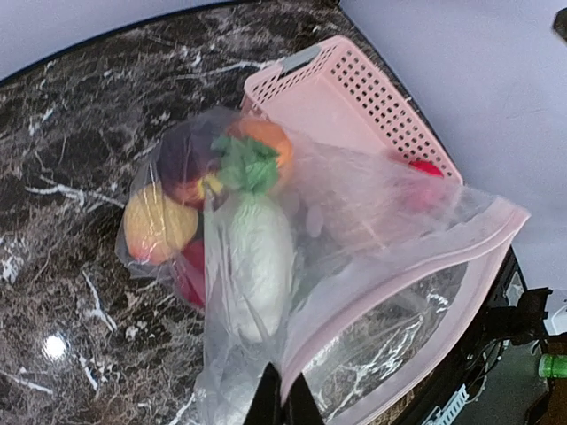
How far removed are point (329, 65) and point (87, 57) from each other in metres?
0.360

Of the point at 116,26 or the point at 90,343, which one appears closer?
the point at 90,343

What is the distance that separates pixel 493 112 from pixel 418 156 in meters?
0.242

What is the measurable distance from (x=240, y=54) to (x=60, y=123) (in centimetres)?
27.5

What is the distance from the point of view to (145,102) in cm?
34.5

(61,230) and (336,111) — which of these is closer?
(61,230)

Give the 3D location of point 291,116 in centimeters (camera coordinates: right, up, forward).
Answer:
(2.1, 13.6, 41.1)

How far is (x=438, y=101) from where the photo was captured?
56.4 centimetres

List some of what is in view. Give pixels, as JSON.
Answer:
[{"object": "pink zipper", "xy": [399, 283]}]

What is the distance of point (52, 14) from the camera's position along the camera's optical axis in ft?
0.872

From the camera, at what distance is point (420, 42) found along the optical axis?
51.8cm

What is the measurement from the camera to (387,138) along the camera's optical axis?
45.3 centimetres

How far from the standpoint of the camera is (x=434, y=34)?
487mm

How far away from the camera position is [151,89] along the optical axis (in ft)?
1.155

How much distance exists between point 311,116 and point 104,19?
0.349 meters

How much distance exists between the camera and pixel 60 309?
0.255m

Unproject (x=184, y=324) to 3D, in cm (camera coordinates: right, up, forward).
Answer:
(-9.8, -11.8, 30.1)

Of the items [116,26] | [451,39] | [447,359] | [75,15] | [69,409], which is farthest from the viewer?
[451,39]
